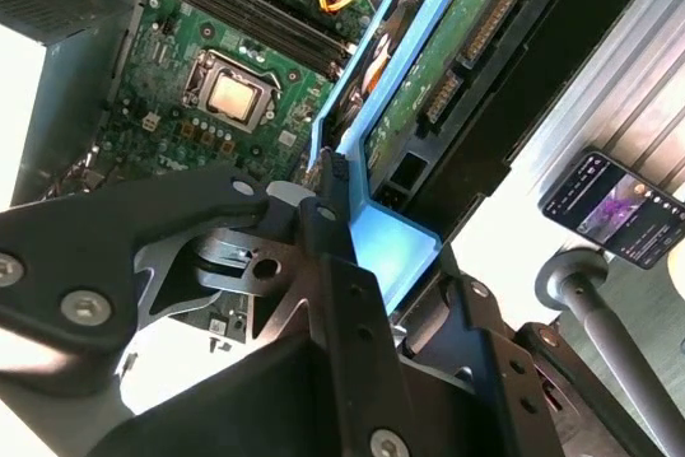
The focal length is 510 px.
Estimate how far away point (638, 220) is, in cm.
50.8
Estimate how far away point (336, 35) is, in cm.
39.4
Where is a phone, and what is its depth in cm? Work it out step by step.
Position in the image: (600, 200)
Opposite edges: (600, 245), (640, 177)
Span in pixels = sqrt((640 - 600)^2 + (245 - 177)^2) = 79 px
Actual span ≈ 7.8 cm
Depth = focal length * actual span / span in pixels = 510 * 7.8 / 79 = 50.4 cm
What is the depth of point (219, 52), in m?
0.40
